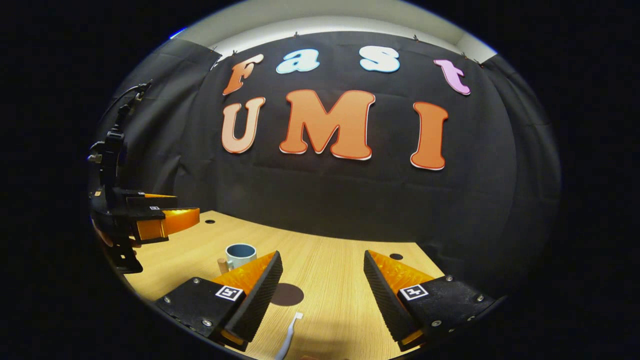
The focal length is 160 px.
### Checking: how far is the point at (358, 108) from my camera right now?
About 515 mm from the camera.

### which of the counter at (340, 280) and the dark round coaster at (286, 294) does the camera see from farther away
The farther one is the counter.

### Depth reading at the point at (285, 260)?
It's about 417 mm away.

